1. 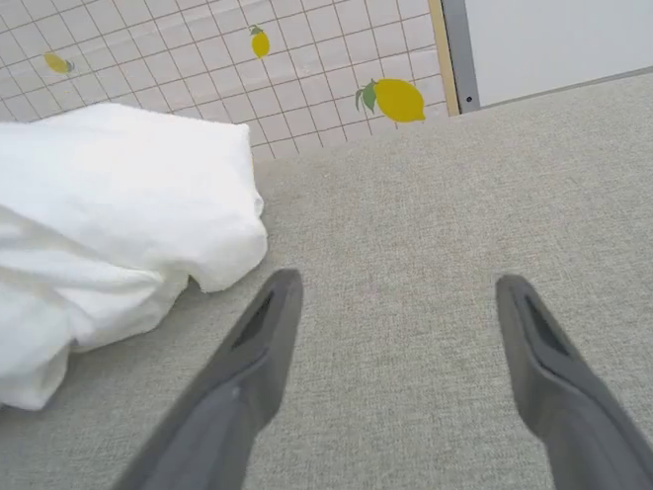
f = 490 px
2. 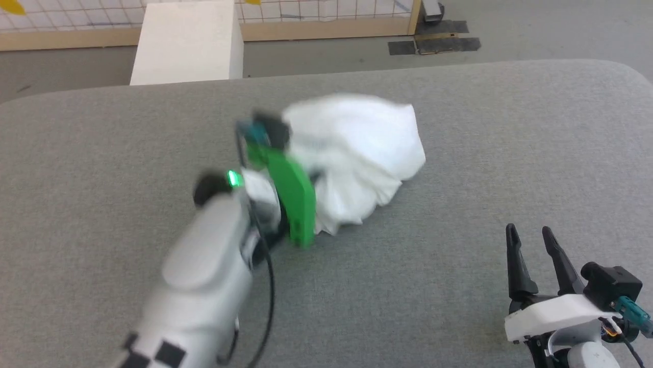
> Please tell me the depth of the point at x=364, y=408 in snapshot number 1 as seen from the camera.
approx. 0.175 metres
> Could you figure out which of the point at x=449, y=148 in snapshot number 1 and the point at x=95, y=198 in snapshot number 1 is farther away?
the point at x=449, y=148 in snapshot number 1
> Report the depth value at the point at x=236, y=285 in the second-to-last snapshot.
approx. 0.261 metres
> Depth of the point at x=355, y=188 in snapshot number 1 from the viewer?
approx. 0.313 metres
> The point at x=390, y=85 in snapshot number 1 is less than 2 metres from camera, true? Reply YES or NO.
YES
